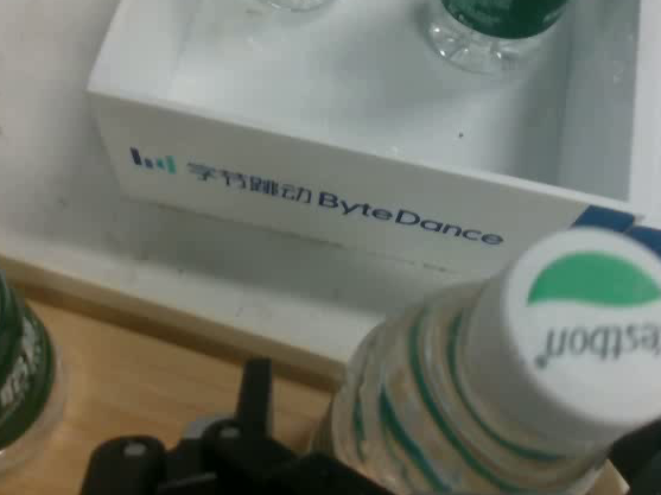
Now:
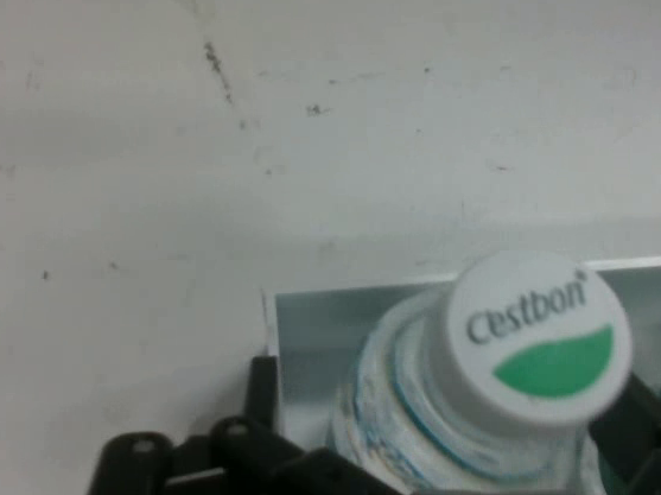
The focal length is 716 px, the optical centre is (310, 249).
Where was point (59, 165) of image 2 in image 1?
out of view
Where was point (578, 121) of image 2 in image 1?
out of view
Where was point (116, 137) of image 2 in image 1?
out of view
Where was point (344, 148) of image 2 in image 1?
out of view
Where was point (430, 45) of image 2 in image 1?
out of view
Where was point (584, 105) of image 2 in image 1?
out of view
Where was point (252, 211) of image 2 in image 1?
out of view
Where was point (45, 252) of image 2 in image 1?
out of view
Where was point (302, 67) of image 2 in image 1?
out of view
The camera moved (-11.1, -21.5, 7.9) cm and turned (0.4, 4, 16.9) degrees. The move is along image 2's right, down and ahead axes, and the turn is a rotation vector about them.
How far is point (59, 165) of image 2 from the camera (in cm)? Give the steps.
In image 1: out of view, so can't triangulate
Estimated depth ≈ 35.7 cm
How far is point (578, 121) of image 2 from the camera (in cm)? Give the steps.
In image 1: out of view, so can't triangulate
Estimated depth ≈ 37.0 cm
